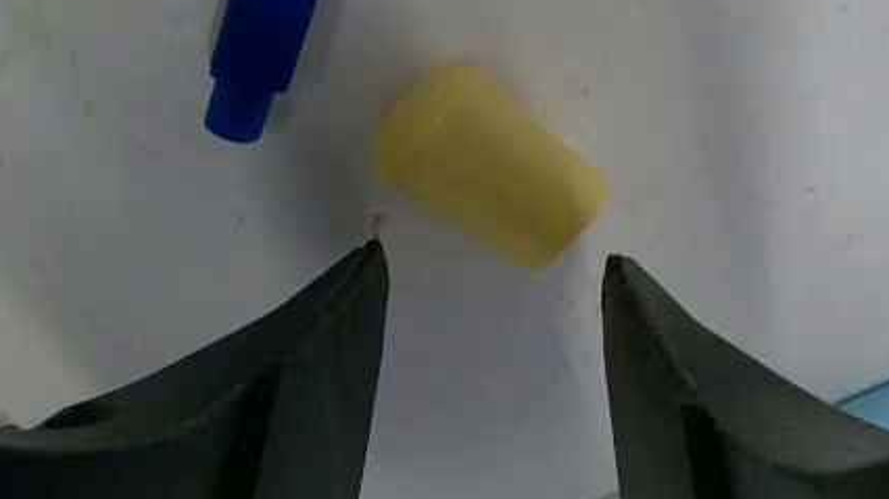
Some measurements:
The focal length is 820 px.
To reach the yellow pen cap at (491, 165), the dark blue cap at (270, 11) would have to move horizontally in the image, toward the right.
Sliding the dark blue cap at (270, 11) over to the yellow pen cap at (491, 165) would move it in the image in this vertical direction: down.
